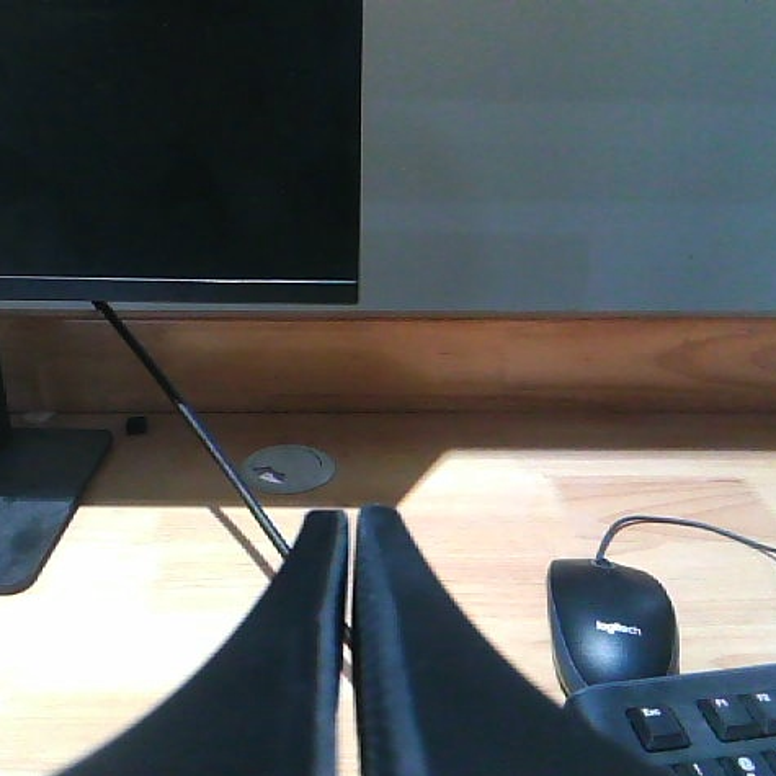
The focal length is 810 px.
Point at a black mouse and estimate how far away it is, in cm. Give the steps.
Position in the image: (613, 618)
Edge pixels: (552, 628), (673, 613)
Size in the image = √((673 − 552)² + (628 − 613)²) = 122 px
Real size ≈ 6.1 cm
Distance from the camera = focal length × real size ÷ size in the image = 810 × 6.1 ÷ 122 = 40.5 cm
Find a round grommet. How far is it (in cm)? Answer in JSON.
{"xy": [288, 471], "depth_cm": 58.0}
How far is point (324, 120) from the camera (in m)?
0.409
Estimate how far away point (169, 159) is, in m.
0.415
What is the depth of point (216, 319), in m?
0.631
